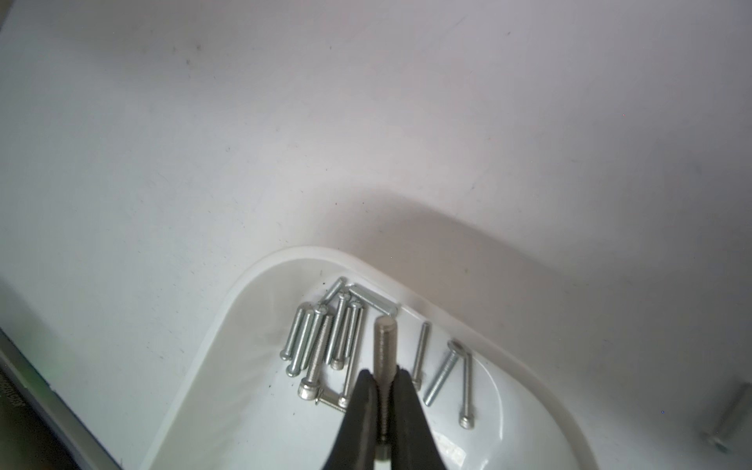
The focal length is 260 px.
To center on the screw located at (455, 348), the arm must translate right.
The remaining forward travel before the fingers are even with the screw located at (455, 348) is 0.05 m.
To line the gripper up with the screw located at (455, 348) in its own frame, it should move 0.05 m to the right and 0.03 m down.
